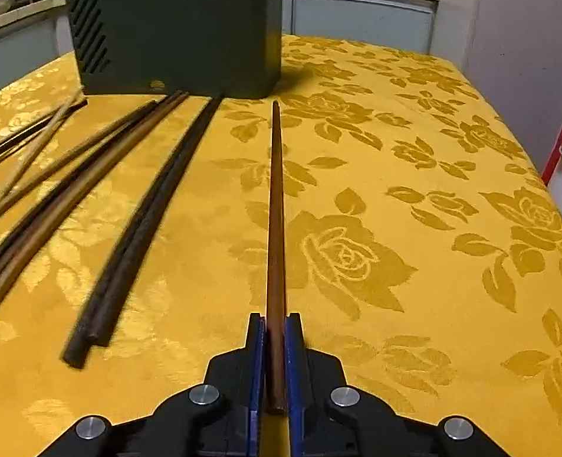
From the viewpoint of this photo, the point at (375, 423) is 0.062 meters away.
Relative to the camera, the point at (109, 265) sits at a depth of 0.153 meters.
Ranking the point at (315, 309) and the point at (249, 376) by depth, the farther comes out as the point at (315, 309).
